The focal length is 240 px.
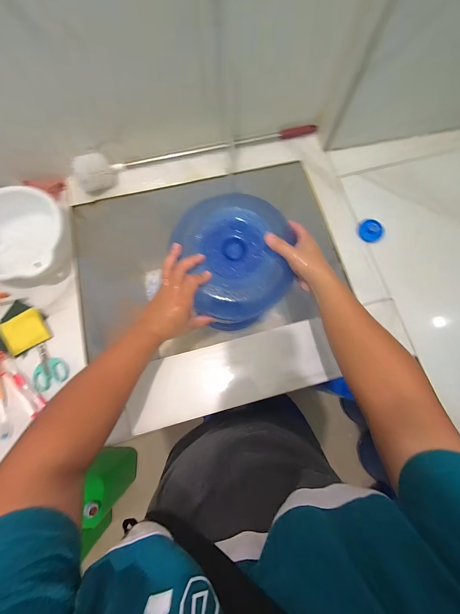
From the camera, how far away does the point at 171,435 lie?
118.0 cm

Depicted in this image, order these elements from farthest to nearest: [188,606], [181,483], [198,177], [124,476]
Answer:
1. [124,476]
2. [198,177]
3. [181,483]
4. [188,606]

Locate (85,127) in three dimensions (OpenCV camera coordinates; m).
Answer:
(-0.305, -0.379, 0.512)

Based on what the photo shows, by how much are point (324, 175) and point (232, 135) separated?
0.25m

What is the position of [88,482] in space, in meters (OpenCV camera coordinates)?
(-0.527, 0.651, 0.903)

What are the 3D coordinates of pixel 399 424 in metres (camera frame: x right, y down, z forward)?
(0.197, 0.136, 0.282)

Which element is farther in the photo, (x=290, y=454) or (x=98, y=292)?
(x=98, y=292)

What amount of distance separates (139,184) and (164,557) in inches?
26.97

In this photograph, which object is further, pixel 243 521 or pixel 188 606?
pixel 243 521

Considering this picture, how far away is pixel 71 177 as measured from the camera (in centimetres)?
54.1

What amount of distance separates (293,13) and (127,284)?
0.63 meters

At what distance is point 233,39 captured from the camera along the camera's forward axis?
1.599 feet

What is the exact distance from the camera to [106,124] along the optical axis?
1.732ft

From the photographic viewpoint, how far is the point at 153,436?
124.5cm

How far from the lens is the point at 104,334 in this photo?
0.54 m

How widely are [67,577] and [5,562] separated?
1.85 inches

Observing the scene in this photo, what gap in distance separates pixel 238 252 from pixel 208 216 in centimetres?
9.1

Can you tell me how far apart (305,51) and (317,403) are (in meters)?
1.25

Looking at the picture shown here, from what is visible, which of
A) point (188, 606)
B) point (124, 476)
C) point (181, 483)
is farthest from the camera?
point (124, 476)

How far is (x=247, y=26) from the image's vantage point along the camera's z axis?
475 millimetres

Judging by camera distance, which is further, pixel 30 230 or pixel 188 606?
pixel 30 230

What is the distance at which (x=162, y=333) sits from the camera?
0.40 meters

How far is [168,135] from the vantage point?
0.58 metres
